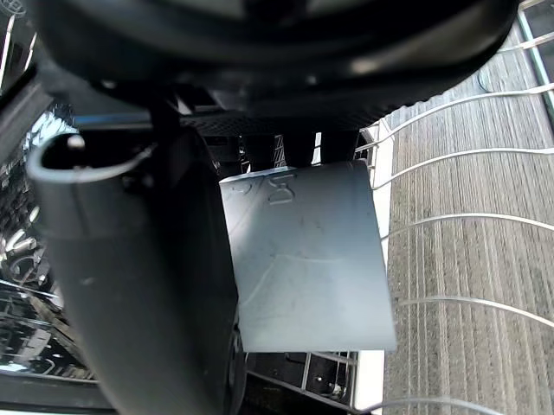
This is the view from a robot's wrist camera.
> Nearer to camera: the cup wall at <304, 252>, or the grey plank floor at <484, 181>?
cup wall
> I want to know how far the spot at <323, 187> is from the camera. Give it in millimetres.
94
> Estimate depth: the spot at <300, 112>. Give it in millimetres.
60
> Quick one: depth of the spot at <344, 52>, in millimetres?
43
